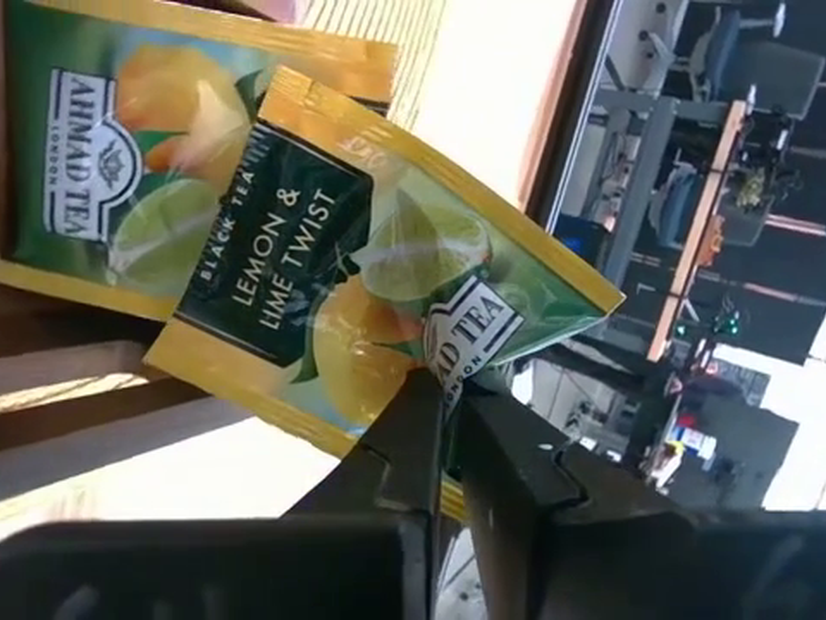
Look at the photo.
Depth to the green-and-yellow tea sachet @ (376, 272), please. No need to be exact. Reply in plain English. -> It's roughly 10 cm from the lens.
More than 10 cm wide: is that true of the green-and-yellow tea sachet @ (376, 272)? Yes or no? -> No
